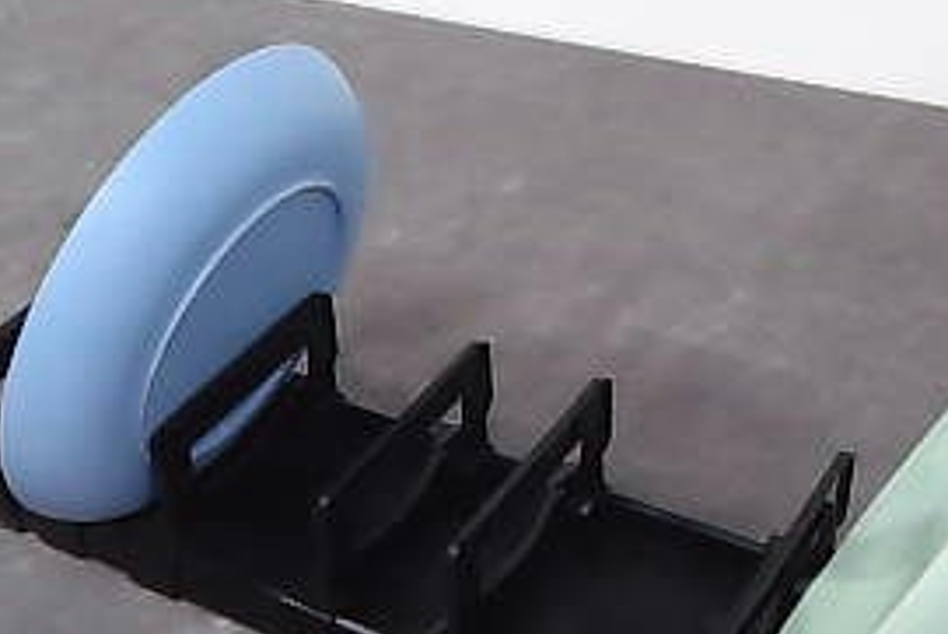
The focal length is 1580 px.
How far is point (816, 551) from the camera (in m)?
0.550
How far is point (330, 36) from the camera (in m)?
0.979
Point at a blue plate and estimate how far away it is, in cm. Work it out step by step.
Position in the image: (229, 218)
Opposite edges: (8, 476), (348, 85)
Apparent span = √((348 - 8)² + (476 - 85)²) = 518 px
Physical span ≈ 18.5 cm
Distance from the camera = focal length · physical span / apparent span = 1580 · 18.5 / 518 = 56.4 cm
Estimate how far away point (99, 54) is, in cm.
99.6
